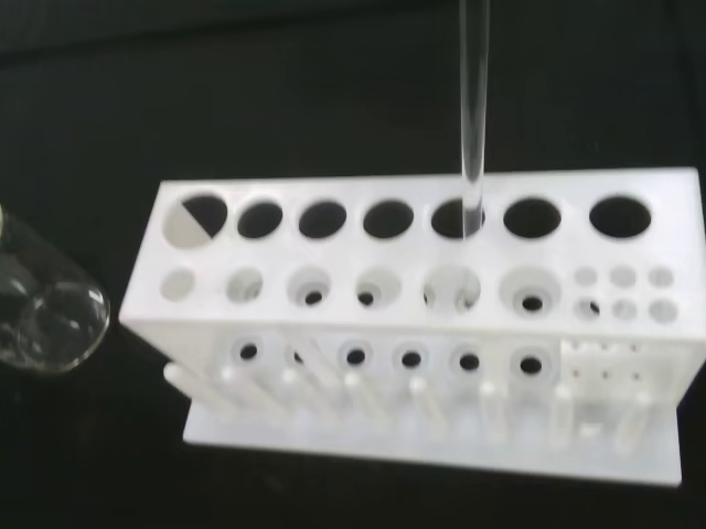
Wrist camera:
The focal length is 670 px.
Input: Locate the rack and estimate the distance from the camera (m).
Output: 418,330, 0.250 meters
Input: What depth does the camera see the rod at 473,111 at?
Output: 0.220 meters
Input: What's the range from the camera to point 49,419?
Output: 0.368 meters
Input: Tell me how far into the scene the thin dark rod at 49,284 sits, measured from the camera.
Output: Not in this picture
